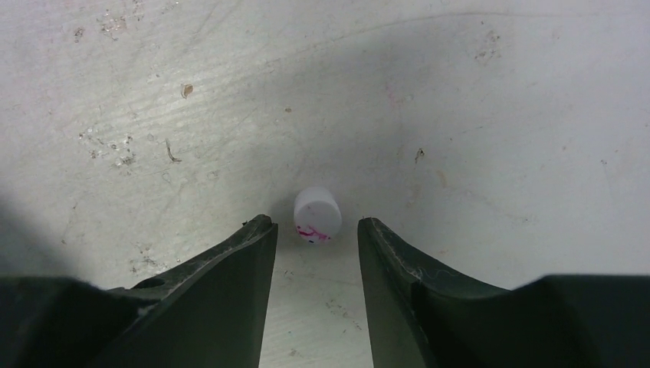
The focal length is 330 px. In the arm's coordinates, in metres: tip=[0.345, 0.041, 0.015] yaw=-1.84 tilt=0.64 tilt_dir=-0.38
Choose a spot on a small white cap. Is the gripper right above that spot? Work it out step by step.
Small white cap: pixel (316, 215)
Spot straight below the gripper: (315, 224)
Gap right in the picture ≈ 0.000 m
Gap up in the picture ≈ 0.008 m
Picture right, in the arm's axes = (cos(yaw), sin(yaw)) = (cos(-1.84), sin(-1.84)) = (-0.266, -0.964)
Picture up, in the arm's axes = (-sin(yaw), cos(yaw)) = (0.964, -0.266)
Move = gap right × picture right + gap up × picture up = 0.000 × (-0.266, -0.964) + 0.008 × (0.964, -0.266) = (0.008, -0.002) m
Goal = tip + move = (0.345, 0.041) + (0.008, -0.002) = (0.353, 0.039) m
Length of the move = √(0.008² + (-0.002)²) = 0.008 m
Lined up (within 0.02 m)? 0.008 < 0.02, so yes
